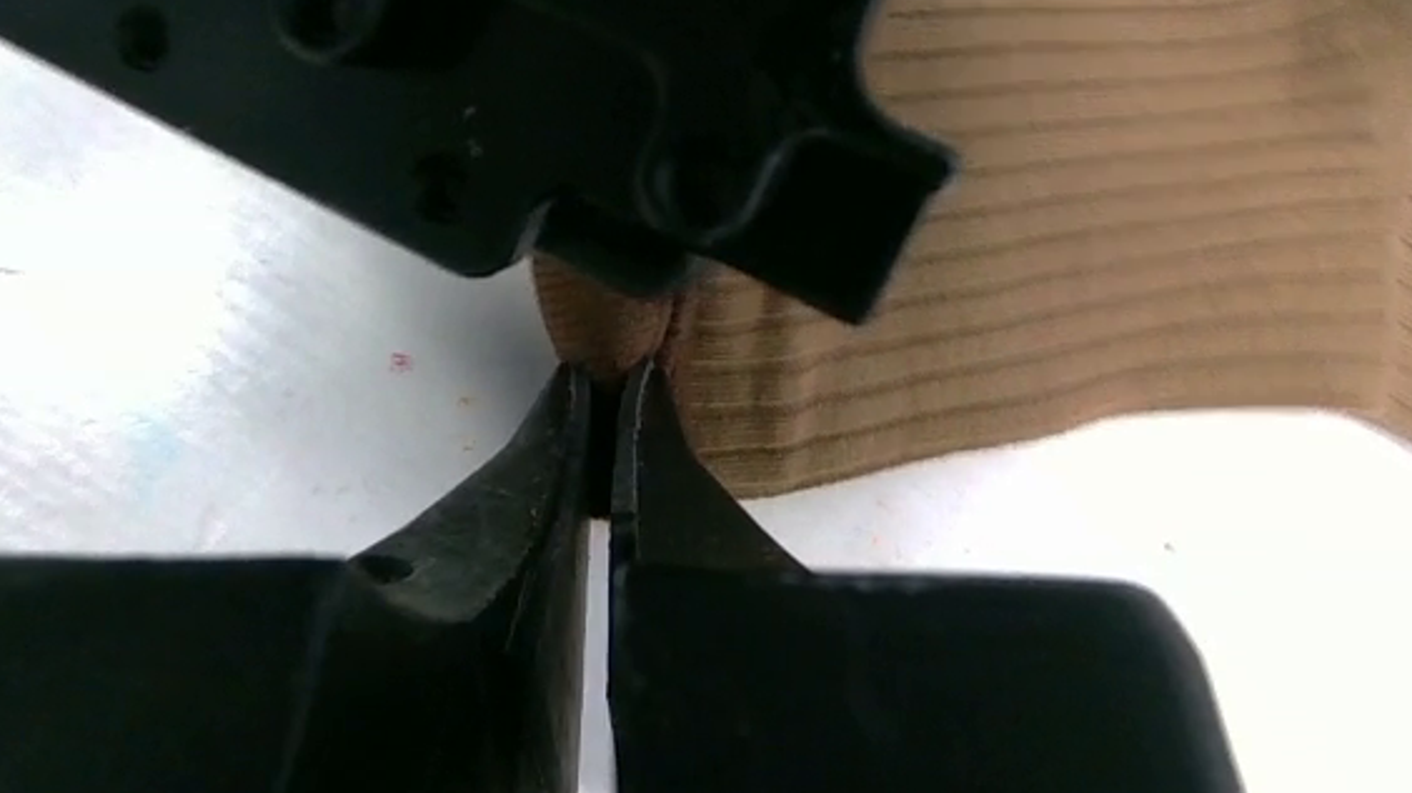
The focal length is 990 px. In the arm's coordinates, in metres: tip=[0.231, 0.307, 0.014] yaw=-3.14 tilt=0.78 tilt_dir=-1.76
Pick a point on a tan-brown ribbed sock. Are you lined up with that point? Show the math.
Tan-brown ribbed sock: pixel (1180, 221)
Spot straight below the gripper: (604, 375)
Offset right in the picture ≈ 0.103 m
Offset up in the picture ≈ 0.024 m
Picture right, in the arm's axes = (cos(yaw), sin(yaw)) = (cos(-3.14), sin(-3.14)) = (-1.000, -0.002)
Picture up, in the arm's axes = (-sin(yaw), cos(yaw)) = (0.002, -1.000)
Move = offset right * picture right + offset up * picture up = 0.103 * (-1.000, -0.002) + 0.024 * (0.002, -1.000) = (-0.103, -0.024) m
Goal = tip + move = (0.231, 0.307) + (-0.103, -0.024) = (0.128, 0.283) m
Length of the move = sqrt((-0.103)^2 + (-0.024)^2) = 0.106 m
Lined up (within 0.02 m)? 0.106 >= 0.02, so no
